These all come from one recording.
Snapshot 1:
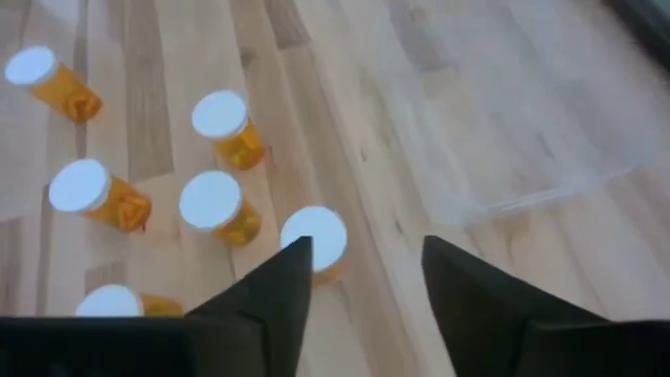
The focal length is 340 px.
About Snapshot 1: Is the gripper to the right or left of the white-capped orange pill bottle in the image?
Right
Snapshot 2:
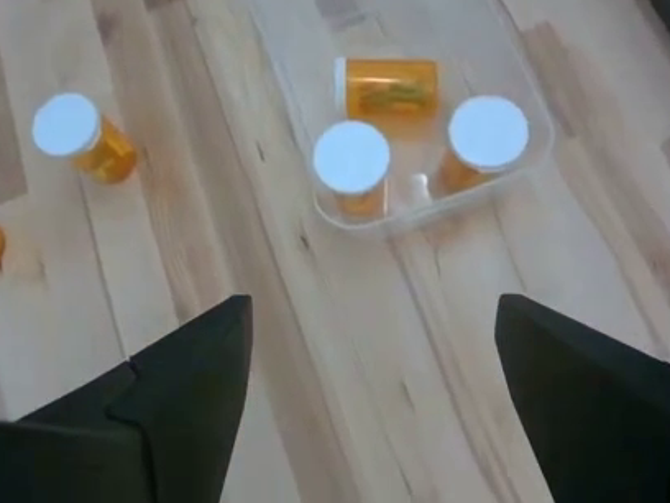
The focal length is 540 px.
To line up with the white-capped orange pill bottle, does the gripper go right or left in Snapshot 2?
Right
